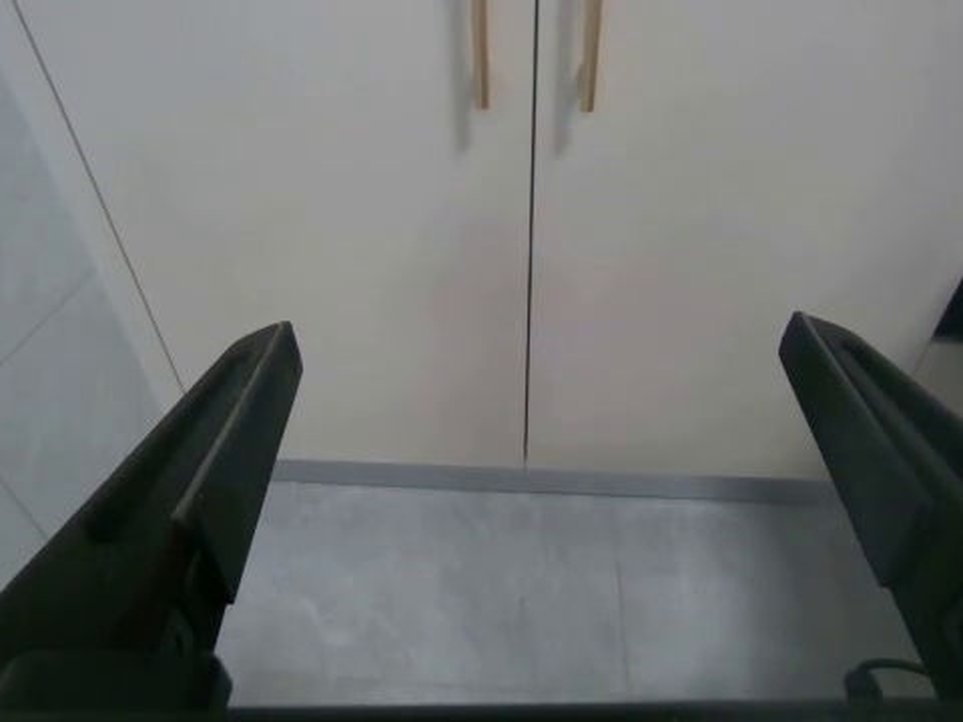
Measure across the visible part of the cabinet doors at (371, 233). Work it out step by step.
Actual span ~ 40.3 cm
Endpoints: (117, 233), (528, 233)
Span in the image = 528 - 117 = 411 px
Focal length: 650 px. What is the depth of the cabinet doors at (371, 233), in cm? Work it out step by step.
Distance from the camera = focal length * actual span / span in the image = 650 * 40.3 / 411 = 63.7 cm
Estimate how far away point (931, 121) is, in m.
0.52
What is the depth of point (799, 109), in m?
0.52
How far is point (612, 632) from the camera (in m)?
0.80
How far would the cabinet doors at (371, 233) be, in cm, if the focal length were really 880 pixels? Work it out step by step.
Distance from the camera = focal length * actual span / span in the image = 880 * 40.3 / 411 = 86.3 cm
